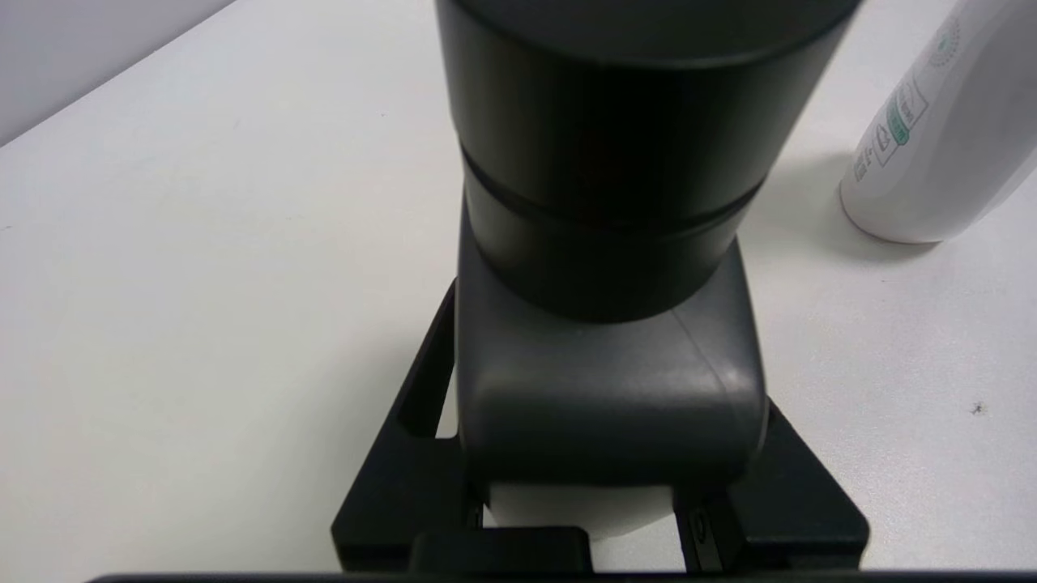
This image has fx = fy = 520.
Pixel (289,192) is 0.0cm above the tabletop.
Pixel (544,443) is 8.3cm above the tabletop.
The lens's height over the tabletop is 15.9cm.
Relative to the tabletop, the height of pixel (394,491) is 7.3cm.
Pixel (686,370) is 8.5cm above the tabletop.
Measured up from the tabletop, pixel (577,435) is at 8.3cm.
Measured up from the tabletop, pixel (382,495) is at 7.3cm.
